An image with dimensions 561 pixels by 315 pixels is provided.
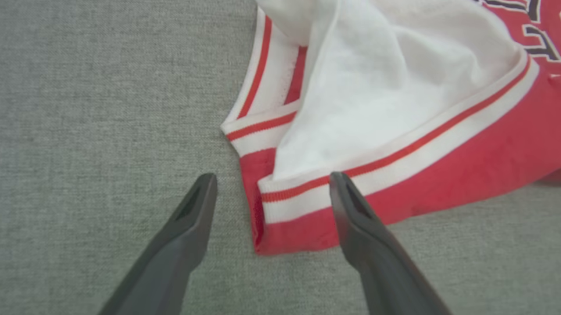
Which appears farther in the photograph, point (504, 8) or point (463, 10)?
point (504, 8)

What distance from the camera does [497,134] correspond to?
14.5cm

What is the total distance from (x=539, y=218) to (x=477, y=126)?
0.064 metres

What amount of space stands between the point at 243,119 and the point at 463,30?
12.0 centimetres

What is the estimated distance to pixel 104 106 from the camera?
0.390ft

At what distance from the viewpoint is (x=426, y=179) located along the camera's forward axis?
0.437 ft

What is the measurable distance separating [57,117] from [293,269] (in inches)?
4.74

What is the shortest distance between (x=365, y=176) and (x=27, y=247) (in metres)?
0.141

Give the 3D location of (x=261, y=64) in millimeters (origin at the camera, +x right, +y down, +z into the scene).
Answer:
(-9, -45, 138)

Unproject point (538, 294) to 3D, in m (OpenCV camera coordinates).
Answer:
(0.130, 0.069, 0.143)

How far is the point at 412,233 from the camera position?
0.135 metres

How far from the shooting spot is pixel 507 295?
0.139 m

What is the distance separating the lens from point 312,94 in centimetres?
12.0

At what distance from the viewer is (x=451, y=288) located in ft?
0.437

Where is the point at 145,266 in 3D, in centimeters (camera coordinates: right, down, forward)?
(-3.2, 2.6, 6.5)

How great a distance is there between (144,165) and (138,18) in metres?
0.074

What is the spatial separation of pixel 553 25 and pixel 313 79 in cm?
19.5

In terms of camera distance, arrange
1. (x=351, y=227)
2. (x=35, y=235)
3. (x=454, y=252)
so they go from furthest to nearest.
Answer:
(x=454, y=252) > (x=35, y=235) > (x=351, y=227)

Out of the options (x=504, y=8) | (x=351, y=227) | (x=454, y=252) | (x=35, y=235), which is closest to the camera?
(x=351, y=227)

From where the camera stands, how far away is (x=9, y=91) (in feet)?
0.368

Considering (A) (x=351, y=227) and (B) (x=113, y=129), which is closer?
(A) (x=351, y=227)

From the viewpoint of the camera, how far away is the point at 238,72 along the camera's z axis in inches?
5.35
